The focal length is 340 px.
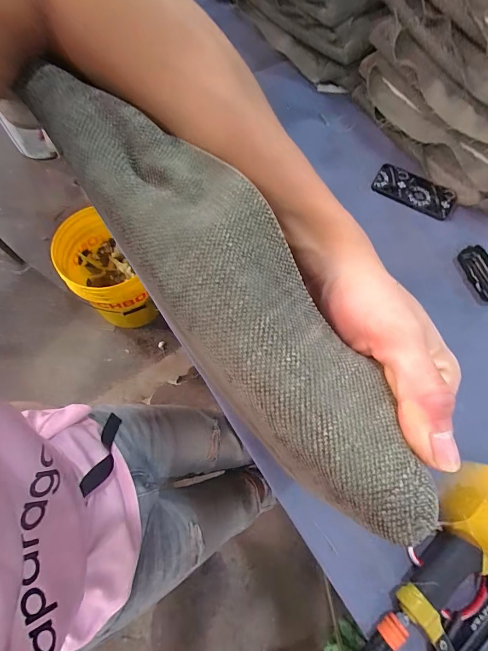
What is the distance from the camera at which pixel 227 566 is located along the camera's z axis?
1044mm

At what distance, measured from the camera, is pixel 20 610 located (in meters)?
0.275

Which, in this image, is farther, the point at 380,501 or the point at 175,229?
the point at 175,229

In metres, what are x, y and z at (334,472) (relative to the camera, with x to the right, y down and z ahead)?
(0.039, 0.063, 0.147)

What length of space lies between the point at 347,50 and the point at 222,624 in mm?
1502

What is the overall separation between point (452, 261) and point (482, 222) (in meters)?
0.113

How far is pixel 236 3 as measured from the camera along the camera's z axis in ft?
2.791

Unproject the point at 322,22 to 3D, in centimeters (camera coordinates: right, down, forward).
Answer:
(16.2, -62.0, 70.4)

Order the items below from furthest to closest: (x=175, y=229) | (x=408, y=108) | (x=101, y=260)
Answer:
(x=101, y=260) > (x=408, y=108) > (x=175, y=229)

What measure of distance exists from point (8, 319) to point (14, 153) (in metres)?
0.776

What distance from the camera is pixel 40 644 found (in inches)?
10.75

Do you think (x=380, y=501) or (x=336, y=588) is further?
(x=336, y=588)

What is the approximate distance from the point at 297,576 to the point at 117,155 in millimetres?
1217

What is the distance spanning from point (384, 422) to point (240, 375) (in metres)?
0.069

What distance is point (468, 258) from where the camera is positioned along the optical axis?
0.631 metres

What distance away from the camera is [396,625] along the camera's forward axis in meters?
0.412

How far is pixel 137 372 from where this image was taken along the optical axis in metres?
1.261

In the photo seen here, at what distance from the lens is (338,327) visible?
0.185m

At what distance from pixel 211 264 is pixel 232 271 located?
0.033 ft

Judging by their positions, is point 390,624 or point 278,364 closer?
point 278,364

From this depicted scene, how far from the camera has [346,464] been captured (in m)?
0.145

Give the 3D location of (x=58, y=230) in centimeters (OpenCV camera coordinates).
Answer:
(-60.5, -30.9, 112.2)

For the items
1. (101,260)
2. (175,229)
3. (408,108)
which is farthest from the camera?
(101,260)
